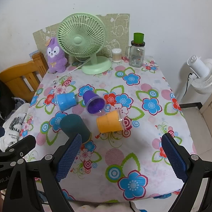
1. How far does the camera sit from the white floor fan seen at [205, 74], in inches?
Estimated at 22.2 inches.
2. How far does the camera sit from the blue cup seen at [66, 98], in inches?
Estimated at 15.0 inches.
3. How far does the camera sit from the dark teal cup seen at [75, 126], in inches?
Estimated at 10.3 inches.
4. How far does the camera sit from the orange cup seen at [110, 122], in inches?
Estimated at 12.5 inches.
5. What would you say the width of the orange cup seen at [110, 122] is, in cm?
8.0 centimetres wide.
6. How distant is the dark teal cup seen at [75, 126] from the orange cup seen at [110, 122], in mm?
Estimated: 103 millimetres.
